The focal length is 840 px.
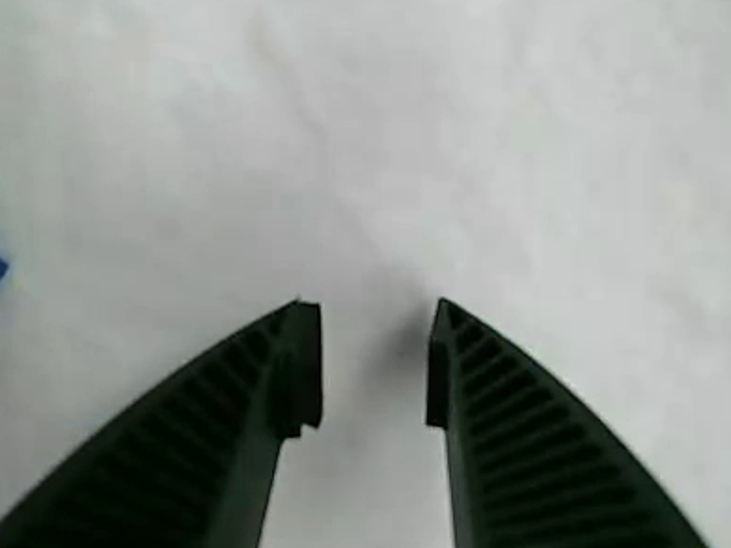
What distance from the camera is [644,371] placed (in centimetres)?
15.3

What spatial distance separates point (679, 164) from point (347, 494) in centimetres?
8.3

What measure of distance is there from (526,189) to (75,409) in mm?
90

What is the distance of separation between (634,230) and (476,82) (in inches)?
1.51

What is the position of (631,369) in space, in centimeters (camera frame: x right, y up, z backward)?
(4.7, -1.7, -15.3)

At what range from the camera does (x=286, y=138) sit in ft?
0.477

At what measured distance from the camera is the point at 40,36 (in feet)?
0.470

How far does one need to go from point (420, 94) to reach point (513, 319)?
43 mm

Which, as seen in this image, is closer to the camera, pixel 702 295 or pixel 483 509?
pixel 483 509

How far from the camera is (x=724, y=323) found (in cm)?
15.2

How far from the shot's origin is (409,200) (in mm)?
147

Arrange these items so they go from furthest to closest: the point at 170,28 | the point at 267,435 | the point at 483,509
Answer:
the point at 170,28, the point at 267,435, the point at 483,509

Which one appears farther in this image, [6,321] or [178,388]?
[6,321]

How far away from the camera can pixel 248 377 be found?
117 millimetres

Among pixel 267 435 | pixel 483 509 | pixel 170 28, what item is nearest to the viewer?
pixel 483 509

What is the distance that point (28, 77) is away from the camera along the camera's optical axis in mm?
144

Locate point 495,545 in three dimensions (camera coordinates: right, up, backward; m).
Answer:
(0.013, -0.027, -0.088)

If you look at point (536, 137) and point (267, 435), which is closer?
point (267, 435)

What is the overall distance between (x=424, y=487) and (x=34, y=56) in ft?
0.336

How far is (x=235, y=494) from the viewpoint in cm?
10.1

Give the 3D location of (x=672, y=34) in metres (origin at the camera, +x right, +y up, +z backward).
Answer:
(0.053, 0.042, -0.145)

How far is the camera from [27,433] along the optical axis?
154 mm
